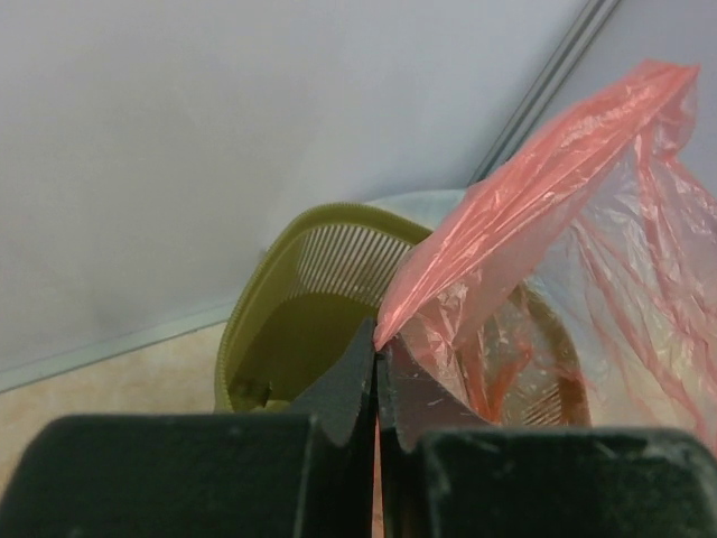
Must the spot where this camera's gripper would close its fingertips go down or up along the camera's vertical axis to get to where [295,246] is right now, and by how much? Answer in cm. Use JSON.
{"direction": "up", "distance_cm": 3.6}

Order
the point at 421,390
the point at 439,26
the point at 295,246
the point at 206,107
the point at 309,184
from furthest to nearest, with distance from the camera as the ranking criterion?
1. the point at 309,184
2. the point at 439,26
3. the point at 206,107
4. the point at 295,246
5. the point at 421,390

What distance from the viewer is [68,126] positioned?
0.372m

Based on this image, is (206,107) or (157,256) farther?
(157,256)

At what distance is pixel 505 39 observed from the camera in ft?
1.965

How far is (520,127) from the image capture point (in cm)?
75.8

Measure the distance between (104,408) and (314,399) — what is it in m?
0.508

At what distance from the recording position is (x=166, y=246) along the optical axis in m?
0.528

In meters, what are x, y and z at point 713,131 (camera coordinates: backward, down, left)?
(-0.580, -0.171, -0.442)

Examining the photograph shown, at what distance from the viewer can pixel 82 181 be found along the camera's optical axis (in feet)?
1.355

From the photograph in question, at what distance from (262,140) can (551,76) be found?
0.457m

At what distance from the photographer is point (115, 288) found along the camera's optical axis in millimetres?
533

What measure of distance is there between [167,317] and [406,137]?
0.381 metres

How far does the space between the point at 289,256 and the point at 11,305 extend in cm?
30.0

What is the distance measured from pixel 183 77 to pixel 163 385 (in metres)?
0.334

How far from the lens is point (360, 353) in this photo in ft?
0.378

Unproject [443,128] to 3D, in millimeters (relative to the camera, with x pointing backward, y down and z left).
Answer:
(-669, -195, -118)

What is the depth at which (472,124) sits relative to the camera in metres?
0.707

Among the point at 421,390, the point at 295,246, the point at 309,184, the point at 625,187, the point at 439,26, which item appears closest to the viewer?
the point at 421,390

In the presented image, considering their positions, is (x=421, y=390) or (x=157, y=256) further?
(x=157, y=256)

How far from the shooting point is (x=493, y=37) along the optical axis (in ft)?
1.911

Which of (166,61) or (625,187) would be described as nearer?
(625,187)

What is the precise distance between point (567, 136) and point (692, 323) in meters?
0.152

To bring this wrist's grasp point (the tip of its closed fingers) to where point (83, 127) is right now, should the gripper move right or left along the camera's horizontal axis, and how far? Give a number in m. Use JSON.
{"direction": "left", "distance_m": 0.217}

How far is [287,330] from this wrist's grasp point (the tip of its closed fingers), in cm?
31.4

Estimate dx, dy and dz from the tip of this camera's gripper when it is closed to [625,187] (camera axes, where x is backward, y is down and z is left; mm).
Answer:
(-111, -64, -141)

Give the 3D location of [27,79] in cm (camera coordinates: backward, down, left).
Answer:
(-33.1, -12.7, 22.2)
